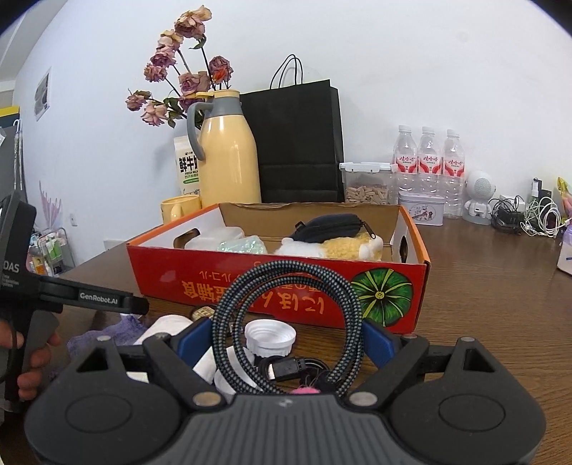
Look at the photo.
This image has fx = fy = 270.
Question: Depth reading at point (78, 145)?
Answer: 104.5 cm

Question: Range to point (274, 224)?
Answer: 46.3 cm

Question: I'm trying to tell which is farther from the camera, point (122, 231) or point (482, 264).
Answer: point (122, 231)

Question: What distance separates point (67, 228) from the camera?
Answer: 136.9 cm

